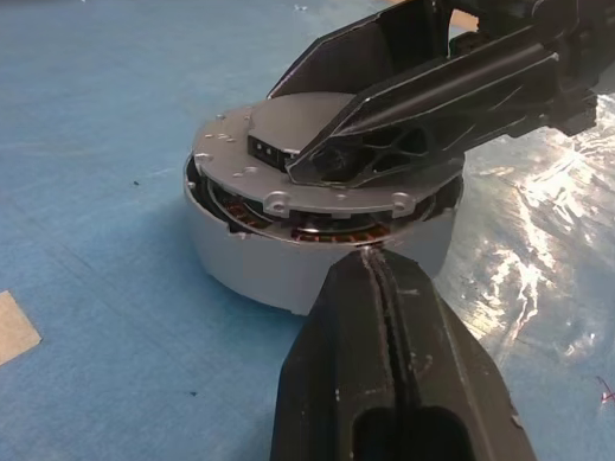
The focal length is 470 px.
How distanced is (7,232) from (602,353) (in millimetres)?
212

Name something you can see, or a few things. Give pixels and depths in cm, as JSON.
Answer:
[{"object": "motor housing", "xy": [283, 269], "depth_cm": 12.7}]

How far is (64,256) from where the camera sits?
155 millimetres

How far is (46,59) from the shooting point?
272mm

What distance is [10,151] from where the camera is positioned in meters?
0.196

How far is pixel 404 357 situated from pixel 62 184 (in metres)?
0.167

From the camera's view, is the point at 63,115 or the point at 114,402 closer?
the point at 114,402

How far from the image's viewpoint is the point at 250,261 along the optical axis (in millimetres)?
129

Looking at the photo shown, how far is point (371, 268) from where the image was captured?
3.37 inches

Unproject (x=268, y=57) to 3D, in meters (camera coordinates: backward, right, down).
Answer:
(-0.342, -0.029, -0.128)

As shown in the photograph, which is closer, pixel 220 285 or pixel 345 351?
pixel 345 351

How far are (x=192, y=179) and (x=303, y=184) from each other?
3.9cm

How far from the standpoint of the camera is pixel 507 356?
0.153m

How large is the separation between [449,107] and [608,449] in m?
0.110

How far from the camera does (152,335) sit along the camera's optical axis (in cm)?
13.6

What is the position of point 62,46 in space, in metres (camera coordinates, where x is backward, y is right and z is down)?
(-0.291, -0.154, -0.116)

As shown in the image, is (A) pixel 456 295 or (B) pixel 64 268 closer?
(B) pixel 64 268

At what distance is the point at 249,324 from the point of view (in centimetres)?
14.5
